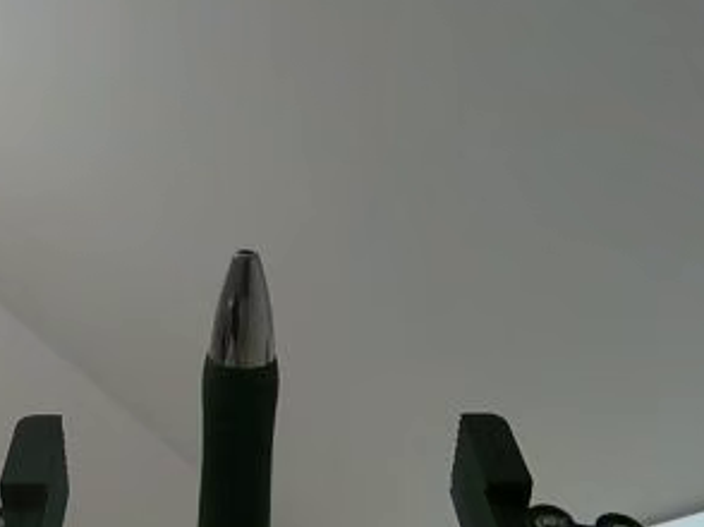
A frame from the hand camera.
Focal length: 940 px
The real-world distance between the point at (413, 231) and the pen located at (243, 437) is approximately 0.385 meters.
The pen located at (243, 437) lies at roughly 0.137 meters from the camera.
The point at (465, 149) appears at a camera distance of 0.456 meters.
As far as I can tell, the point at (633, 125) is 0.402 meters from the camera.
The distance between the lens and the point at (101, 80) is 0.561 meters.
The distance from the camera to the point at (551, 432) is 0.580 meters.
